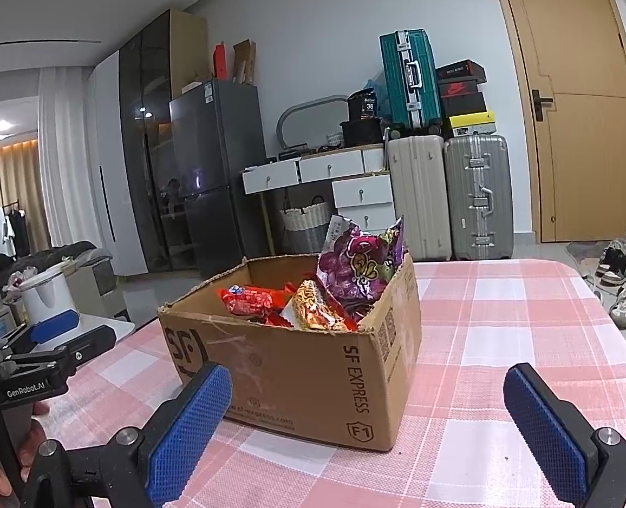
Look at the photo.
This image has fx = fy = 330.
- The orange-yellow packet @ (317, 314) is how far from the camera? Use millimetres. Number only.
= 257
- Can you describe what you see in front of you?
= I see an open cardboard box of colorful snack packets on a pink and white checked cloth, with my gripper's blue-padded jaws in front and suitcases, a white-drawered desk, a dark fridge and a wooden door behind.
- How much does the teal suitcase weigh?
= I can't tell its weight from a photo.
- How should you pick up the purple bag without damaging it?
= I should pinch it gently by a loose edge near its top and lift it straight up, so I don't crush or tear it.
